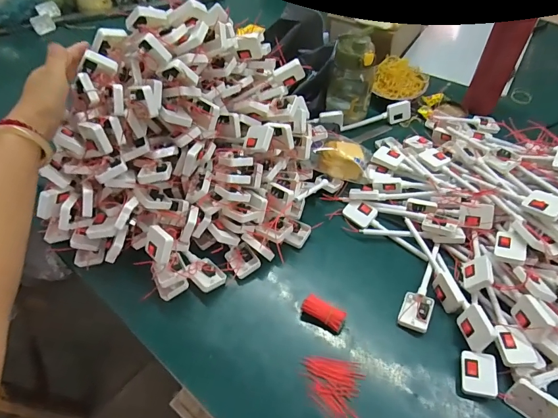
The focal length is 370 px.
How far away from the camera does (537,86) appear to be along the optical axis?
0.794 meters

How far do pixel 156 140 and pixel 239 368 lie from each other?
32.7cm

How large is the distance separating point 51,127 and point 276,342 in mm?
376

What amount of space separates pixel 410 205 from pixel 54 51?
52.3 cm

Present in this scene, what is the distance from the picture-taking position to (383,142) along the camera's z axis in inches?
26.73

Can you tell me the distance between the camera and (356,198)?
1.942ft

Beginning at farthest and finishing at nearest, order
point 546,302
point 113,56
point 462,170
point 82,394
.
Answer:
point 82,394, point 462,170, point 113,56, point 546,302

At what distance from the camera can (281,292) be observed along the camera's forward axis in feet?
1.716

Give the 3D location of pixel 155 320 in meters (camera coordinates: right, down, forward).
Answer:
(-0.159, 0.144, 0.491)

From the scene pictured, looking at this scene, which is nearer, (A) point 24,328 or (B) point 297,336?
(B) point 297,336

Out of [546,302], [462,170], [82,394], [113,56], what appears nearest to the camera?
[546,302]

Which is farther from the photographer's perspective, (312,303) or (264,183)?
(264,183)

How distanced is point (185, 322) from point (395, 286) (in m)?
0.290

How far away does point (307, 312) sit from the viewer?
481mm

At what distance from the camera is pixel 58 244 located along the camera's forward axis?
57.5cm

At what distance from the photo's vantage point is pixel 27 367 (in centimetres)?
106.2

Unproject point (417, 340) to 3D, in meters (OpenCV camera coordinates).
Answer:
(0.180, 0.170, 0.470)

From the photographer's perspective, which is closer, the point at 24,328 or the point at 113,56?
the point at 113,56

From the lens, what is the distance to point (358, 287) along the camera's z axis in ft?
1.718

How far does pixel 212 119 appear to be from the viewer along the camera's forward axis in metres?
0.512

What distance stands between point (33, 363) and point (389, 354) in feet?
3.439

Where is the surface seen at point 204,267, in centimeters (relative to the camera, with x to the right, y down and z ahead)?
(-10.2, 8.2, 52.2)

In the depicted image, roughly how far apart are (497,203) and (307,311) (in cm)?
32.2
